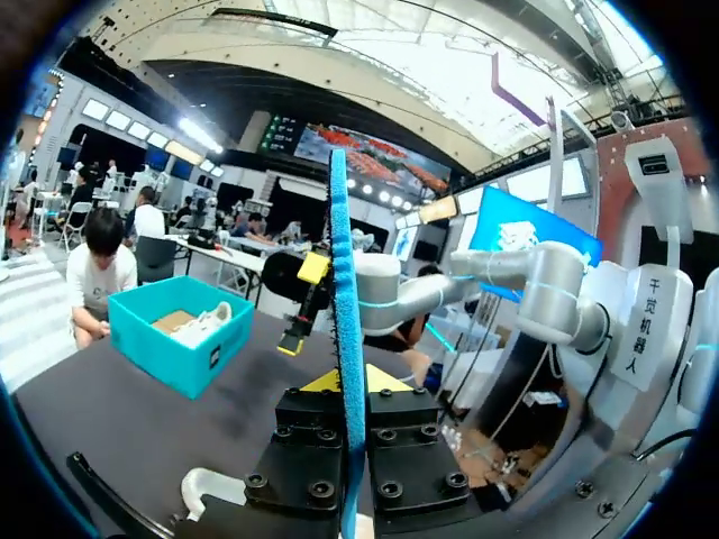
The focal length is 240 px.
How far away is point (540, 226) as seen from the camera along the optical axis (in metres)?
1.167

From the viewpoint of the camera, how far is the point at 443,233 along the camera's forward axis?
5.869 metres

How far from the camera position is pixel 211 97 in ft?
13.908

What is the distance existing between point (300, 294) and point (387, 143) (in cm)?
681.8

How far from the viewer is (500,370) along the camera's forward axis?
1.590 meters

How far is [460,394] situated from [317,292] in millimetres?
2013

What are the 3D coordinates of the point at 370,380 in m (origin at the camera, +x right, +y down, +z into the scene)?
(0.005, 0.043, 0.092)

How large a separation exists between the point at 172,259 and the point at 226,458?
1.973 metres

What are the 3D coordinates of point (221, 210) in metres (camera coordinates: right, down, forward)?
(-3.863, -1.848, 5.832)

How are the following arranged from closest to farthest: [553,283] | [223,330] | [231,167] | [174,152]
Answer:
[553,283] → [223,330] → [174,152] → [231,167]

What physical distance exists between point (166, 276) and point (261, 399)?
1.855 m

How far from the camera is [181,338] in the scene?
0.443m

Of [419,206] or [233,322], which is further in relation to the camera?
[419,206]

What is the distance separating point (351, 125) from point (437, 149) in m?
2.468

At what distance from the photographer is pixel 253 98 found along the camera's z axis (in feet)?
16.705

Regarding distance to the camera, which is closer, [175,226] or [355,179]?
[175,226]

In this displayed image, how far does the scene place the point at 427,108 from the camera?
438.8cm

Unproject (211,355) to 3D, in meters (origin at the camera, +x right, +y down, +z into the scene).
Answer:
(-0.327, 0.180, 0.441)

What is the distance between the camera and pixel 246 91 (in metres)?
4.649

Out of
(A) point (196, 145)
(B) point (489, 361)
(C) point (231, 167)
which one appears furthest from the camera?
(C) point (231, 167)

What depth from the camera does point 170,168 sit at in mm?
4318

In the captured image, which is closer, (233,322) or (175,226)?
(233,322)

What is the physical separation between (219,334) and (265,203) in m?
5.853
